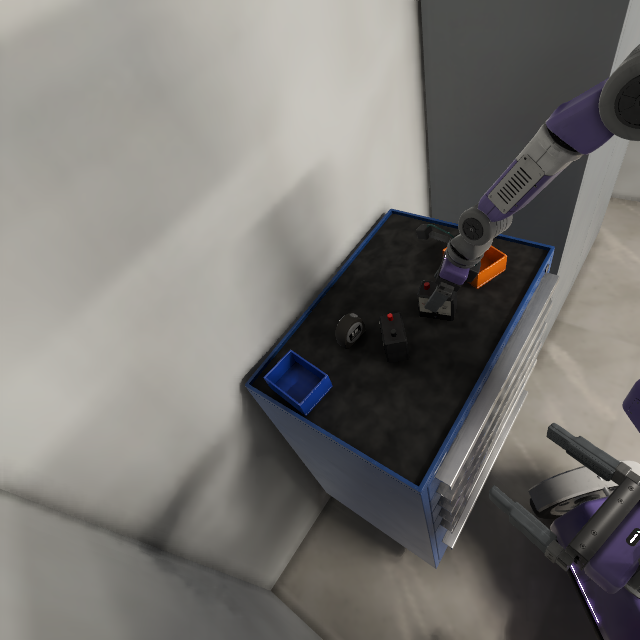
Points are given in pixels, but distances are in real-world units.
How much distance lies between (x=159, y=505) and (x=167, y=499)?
0.02m

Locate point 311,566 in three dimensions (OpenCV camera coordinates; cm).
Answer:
(-3.2, 93.5, 160.8)

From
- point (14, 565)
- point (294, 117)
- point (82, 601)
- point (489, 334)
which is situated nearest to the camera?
point (14, 565)

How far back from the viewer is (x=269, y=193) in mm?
880

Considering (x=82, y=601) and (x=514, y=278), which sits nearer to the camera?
(x=82, y=601)

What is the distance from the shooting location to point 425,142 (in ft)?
4.40

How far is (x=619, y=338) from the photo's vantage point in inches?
73.36

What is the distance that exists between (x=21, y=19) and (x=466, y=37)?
96.9 cm

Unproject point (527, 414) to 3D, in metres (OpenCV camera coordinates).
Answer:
(0.861, 0.392, 1.759)

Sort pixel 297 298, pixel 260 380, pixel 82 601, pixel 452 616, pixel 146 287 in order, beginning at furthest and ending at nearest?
1. pixel 452 616
2. pixel 297 298
3. pixel 260 380
4. pixel 146 287
5. pixel 82 601

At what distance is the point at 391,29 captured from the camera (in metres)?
1.01

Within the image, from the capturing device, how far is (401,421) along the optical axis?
2.826ft

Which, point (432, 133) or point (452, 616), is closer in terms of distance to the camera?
point (432, 133)

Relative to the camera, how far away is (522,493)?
5.203 ft

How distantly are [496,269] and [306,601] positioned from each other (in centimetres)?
134.6

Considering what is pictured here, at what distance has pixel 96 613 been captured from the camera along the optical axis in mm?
517

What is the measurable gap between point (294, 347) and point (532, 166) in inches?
25.16

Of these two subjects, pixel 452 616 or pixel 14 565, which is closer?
pixel 14 565

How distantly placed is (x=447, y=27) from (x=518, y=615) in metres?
1.75

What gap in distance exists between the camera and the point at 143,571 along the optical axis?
77.3 cm

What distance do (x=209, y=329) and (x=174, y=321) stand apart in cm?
9.3

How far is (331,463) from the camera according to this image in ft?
3.56

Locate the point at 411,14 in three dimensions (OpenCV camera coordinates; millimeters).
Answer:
(227, -759, 1054)
